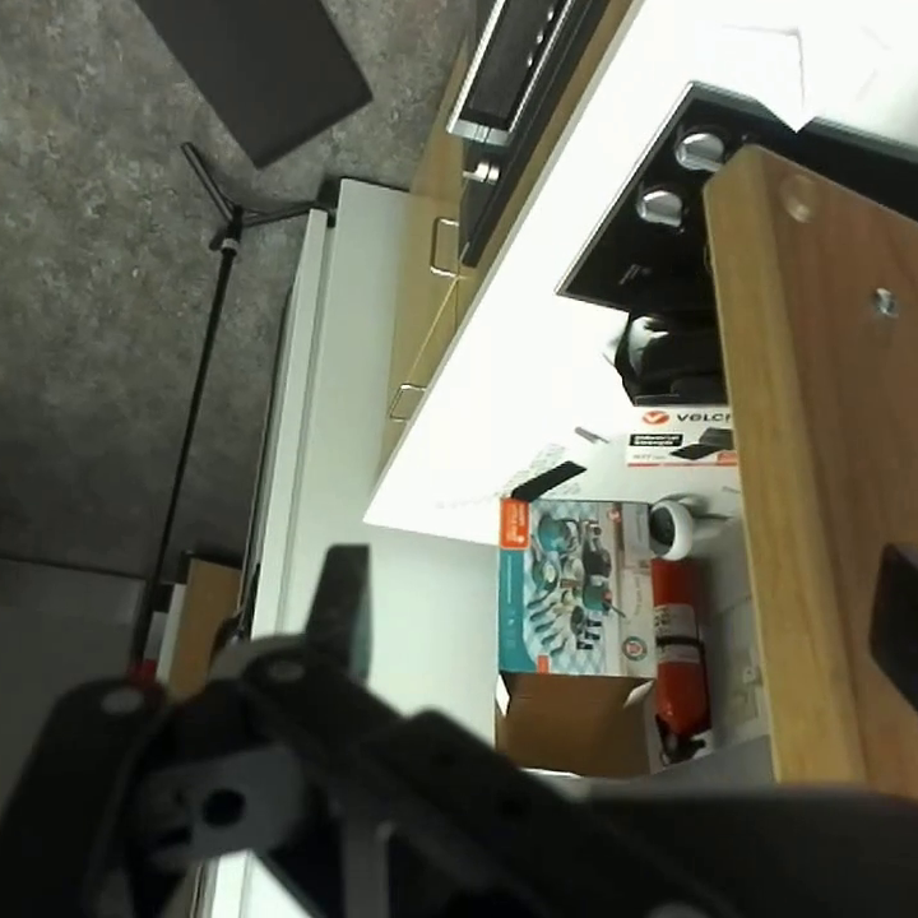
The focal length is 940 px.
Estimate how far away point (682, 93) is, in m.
0.815
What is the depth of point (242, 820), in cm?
11.6
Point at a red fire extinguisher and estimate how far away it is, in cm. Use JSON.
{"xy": [681, 667], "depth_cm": 142.7}
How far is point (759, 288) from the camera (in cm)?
20.7
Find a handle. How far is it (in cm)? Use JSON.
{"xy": [437, 272], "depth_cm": 141.1}
